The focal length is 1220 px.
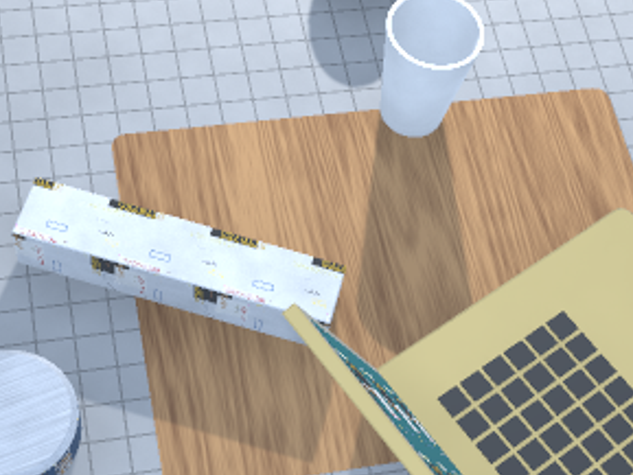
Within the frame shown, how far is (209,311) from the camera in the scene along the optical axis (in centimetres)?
78.5

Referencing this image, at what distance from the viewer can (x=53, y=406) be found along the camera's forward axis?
714 millimetres

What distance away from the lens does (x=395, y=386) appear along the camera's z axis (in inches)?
30.26

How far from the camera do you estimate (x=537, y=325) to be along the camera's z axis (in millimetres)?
802

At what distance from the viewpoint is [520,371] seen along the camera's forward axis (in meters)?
0.784

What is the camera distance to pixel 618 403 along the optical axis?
778mm

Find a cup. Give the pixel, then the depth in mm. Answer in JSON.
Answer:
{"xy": [428, 40], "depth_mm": 864}

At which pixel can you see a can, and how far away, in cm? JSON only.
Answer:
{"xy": [5, 423], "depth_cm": 70.5}
